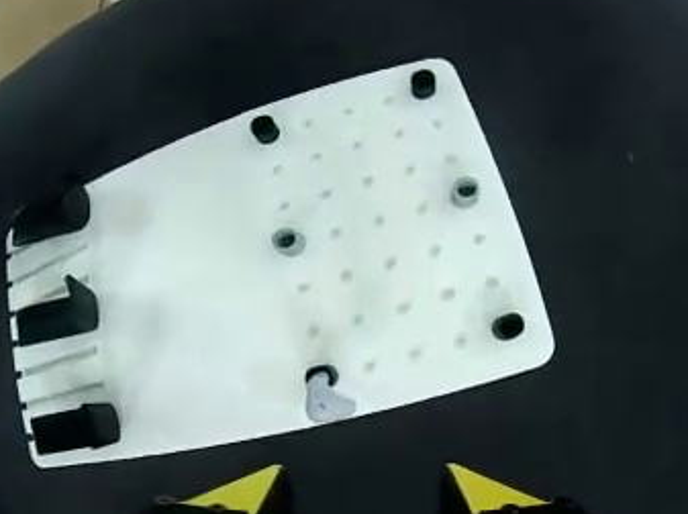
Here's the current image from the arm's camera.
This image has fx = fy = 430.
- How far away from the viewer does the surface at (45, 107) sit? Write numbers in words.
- Twenty-seven centimetres
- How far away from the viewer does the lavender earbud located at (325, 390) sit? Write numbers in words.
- Fifteen centimetres
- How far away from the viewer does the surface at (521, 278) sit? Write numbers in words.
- Seventeen centimetres
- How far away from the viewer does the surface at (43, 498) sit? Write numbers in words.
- Nineteen centimetres
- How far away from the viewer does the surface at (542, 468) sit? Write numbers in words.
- Sixteen centimetres
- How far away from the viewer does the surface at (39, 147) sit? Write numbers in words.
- Twenty-six centimetres
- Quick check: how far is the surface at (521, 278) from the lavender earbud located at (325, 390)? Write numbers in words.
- Ten centimetres
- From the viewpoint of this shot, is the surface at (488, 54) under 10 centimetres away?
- No
